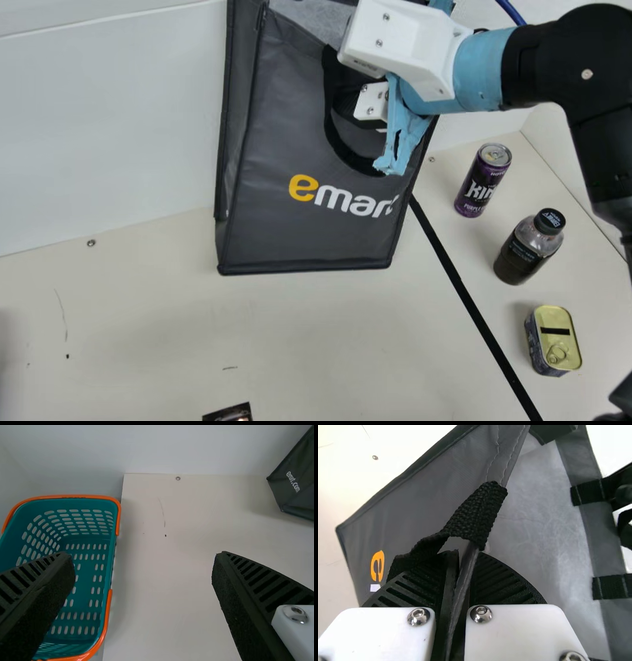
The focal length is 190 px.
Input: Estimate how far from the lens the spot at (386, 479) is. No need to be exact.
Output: About 22 inches
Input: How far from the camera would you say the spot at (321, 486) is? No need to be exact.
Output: About 18 inches
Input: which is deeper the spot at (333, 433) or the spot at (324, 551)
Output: The spot at (333, 433)
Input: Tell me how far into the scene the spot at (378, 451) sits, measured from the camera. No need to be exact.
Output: About 23 inches
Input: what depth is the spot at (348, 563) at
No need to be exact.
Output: About 17 inches
